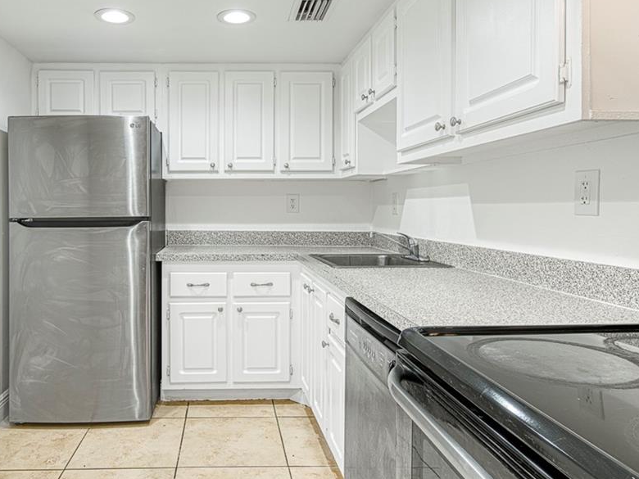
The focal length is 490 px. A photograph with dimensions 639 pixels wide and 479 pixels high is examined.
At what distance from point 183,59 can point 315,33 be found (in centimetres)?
89

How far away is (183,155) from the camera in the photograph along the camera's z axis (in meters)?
3.08

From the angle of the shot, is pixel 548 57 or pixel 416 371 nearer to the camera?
pixel 416 371

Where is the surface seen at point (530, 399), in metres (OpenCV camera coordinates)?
(0.28, 0.22, 0.75)

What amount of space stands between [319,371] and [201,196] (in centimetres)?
163

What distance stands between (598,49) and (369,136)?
179 cm

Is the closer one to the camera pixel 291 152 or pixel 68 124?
pixel 68 124

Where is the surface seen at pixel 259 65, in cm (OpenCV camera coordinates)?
(-42, -115, 317)

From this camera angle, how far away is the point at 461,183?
2326mm

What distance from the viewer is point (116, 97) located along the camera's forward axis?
2969mm

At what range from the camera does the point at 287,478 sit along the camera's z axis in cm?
217

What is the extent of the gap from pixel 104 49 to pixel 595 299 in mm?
2711

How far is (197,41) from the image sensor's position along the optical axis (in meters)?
2.71

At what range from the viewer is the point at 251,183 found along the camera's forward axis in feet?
11.3

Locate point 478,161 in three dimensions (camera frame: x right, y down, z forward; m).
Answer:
(0.63, -0.33, 2.17)

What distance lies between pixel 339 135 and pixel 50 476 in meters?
2.50

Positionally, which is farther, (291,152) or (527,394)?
(291,152)

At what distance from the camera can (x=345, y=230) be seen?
11.8 feet

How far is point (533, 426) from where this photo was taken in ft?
2.24

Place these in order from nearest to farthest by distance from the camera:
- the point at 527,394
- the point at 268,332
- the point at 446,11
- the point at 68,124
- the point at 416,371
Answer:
the point at 527,394
the point at 416,371
the point at 446,11
the point at 68,124
the point at 268,332

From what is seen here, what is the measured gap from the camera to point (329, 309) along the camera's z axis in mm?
2131

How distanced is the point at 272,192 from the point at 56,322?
1687 millimetres

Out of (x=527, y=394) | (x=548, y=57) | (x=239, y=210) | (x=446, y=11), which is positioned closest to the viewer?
(x=527, y=394)
